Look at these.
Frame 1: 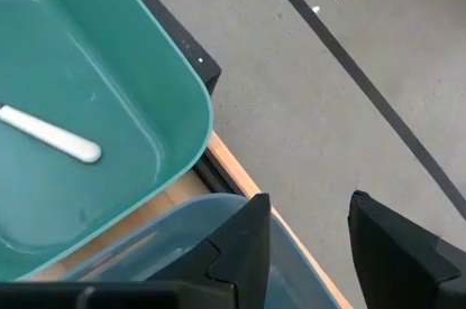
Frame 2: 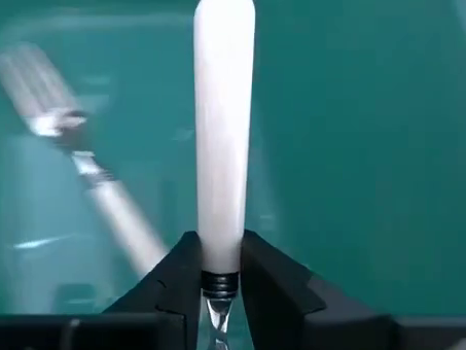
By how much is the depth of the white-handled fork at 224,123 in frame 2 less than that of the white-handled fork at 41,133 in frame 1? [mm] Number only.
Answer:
222
